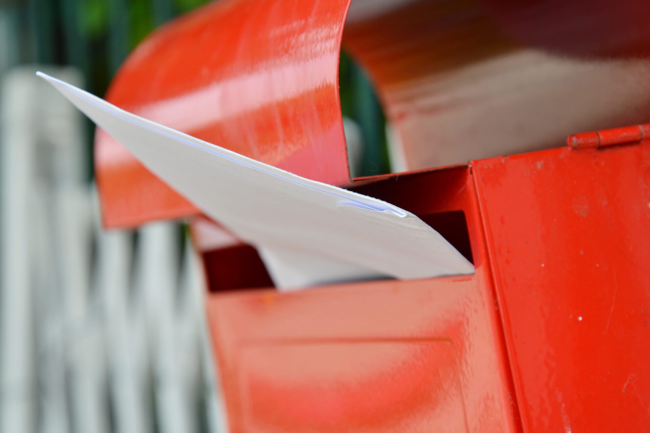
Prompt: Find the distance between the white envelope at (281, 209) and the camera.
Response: Around 0.376 m

